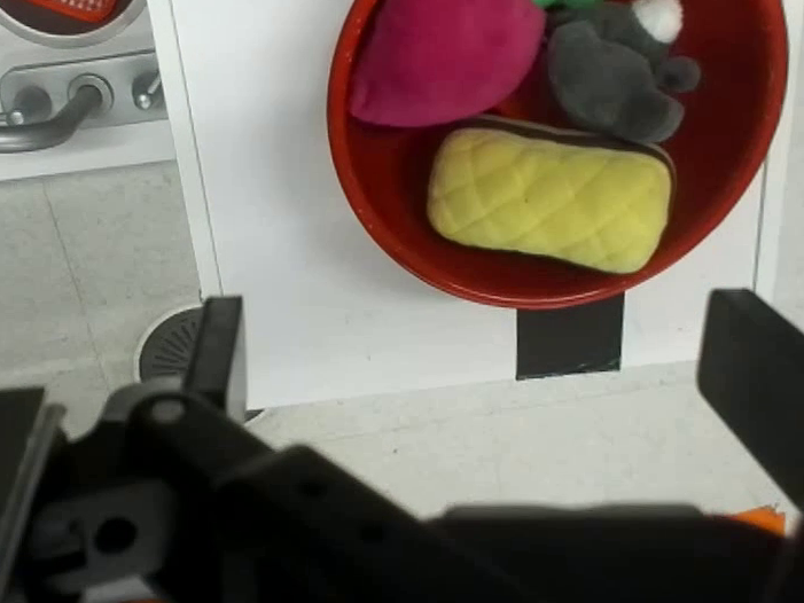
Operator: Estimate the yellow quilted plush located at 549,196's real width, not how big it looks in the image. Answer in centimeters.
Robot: About 4.1 centimeters.
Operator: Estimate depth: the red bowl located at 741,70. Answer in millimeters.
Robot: Around 297 millimeters.
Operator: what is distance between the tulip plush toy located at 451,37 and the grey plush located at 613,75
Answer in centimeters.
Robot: 6.0 centimeters or so.
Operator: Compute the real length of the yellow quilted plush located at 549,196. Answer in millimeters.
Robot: Probably 83 millimeters.
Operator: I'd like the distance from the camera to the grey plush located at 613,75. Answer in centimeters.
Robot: Close to 28.9 centimeters.
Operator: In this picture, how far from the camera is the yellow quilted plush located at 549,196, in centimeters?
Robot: It's 29.3 centimeters away.
